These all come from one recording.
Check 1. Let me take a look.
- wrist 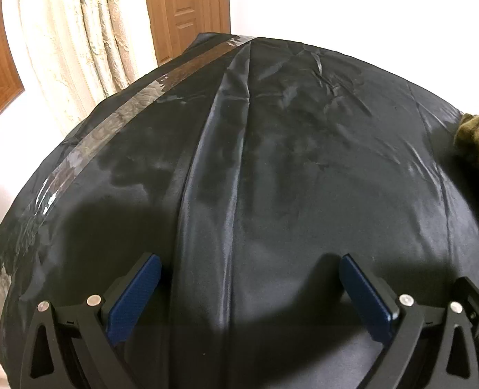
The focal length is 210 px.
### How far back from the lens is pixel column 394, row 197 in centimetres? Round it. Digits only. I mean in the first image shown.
13

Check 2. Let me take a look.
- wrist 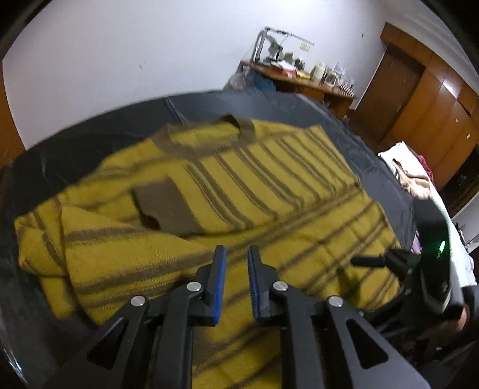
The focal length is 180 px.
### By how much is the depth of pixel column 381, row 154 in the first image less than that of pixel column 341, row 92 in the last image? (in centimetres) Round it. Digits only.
143

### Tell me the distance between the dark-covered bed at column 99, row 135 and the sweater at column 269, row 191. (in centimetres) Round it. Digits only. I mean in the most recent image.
34

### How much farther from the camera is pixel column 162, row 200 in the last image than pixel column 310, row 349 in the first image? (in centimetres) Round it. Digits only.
13

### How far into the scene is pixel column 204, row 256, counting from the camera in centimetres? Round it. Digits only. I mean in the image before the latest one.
11

